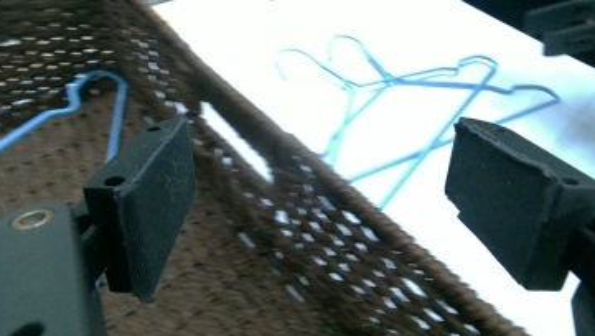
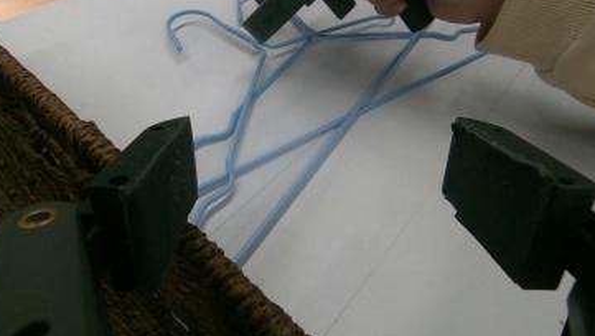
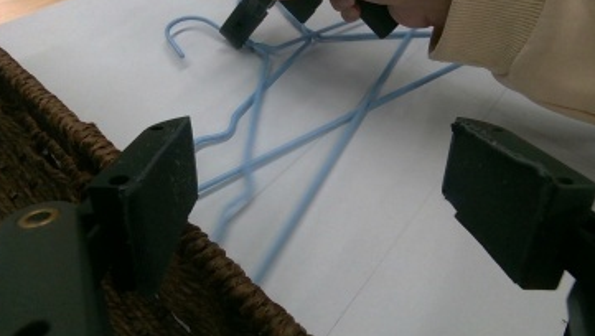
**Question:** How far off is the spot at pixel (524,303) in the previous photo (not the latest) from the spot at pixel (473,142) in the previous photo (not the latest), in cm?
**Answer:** My estimate is 18 centimetres.

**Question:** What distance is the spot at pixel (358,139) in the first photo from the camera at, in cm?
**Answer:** Approximately 36 centimetres.

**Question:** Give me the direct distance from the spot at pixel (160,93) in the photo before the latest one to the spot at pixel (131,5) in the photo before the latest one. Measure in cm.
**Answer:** They're about 13 centimetres apart.

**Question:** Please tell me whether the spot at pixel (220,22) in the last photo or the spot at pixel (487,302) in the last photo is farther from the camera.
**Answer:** Probably the spot at pixel (220,22) in the last photo.

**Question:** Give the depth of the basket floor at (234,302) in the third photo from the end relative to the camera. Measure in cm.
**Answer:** Roughly 24 centimetres from the viewpoint.

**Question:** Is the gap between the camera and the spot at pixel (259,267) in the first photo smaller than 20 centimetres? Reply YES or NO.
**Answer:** NO

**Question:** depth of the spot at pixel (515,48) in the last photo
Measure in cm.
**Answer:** The spot at pixel (515,48) in the last photo sits about 25 centimetres away.

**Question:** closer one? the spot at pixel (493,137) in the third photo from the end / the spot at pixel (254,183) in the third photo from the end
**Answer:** The spot at pixel (493,137) in the third photo from the end is nearer the lens.

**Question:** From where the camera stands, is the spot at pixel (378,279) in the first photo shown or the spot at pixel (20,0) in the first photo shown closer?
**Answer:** It's the spot at pixel (378,279) in the first photo shown.

